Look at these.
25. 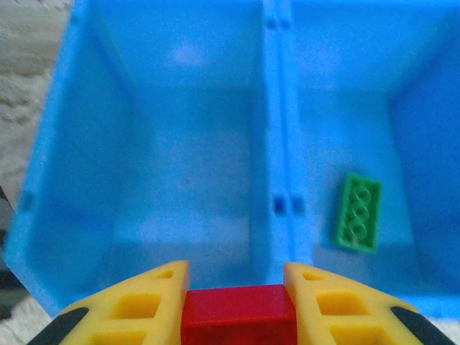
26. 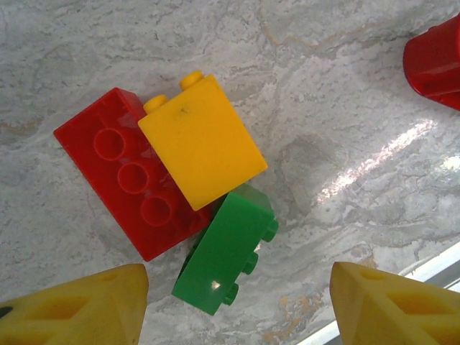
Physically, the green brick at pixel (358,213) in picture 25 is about 0.07 m in length.
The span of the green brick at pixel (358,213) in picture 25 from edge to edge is 0.03 m.
